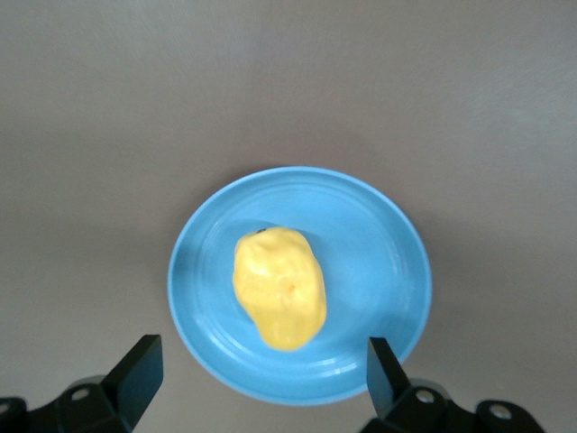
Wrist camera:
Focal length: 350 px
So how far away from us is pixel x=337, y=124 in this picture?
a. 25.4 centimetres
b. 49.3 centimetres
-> a.
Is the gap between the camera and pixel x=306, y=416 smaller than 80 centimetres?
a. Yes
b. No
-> a.
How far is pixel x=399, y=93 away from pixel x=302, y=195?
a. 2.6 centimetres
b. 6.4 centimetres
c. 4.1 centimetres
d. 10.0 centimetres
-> d.
